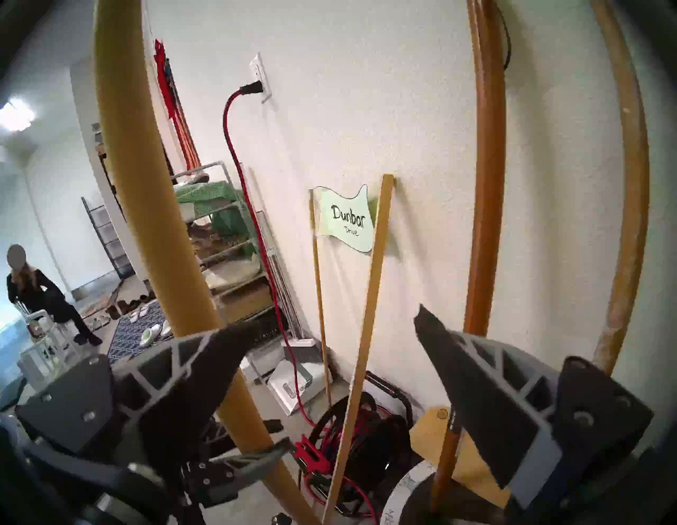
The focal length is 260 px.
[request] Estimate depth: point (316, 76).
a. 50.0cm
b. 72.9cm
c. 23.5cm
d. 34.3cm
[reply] a
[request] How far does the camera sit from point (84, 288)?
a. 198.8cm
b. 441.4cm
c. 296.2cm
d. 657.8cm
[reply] b
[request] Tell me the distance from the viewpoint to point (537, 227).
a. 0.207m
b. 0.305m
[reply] b
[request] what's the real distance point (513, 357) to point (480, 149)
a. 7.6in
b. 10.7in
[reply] b
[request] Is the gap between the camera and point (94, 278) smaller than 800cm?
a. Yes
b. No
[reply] a
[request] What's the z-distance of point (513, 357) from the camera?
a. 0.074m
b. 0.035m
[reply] a
